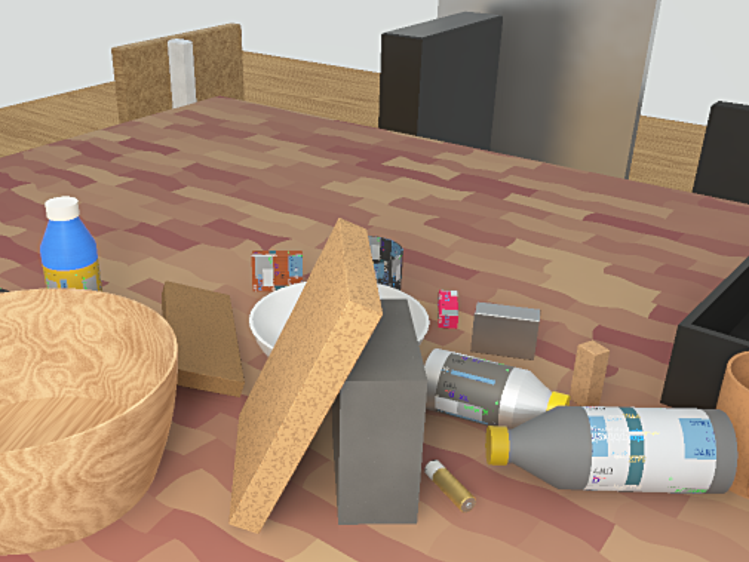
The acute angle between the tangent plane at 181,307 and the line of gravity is 71°.
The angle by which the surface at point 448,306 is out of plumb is 90°.
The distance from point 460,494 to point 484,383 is 4.4 inches.
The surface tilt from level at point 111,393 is 69°.
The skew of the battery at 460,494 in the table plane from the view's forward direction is 30°.
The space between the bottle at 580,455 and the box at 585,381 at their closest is 2.7 inches.
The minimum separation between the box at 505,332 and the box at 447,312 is 1.0 inches.
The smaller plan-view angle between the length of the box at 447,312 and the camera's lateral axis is 87°.
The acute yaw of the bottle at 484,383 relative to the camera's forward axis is 67°.
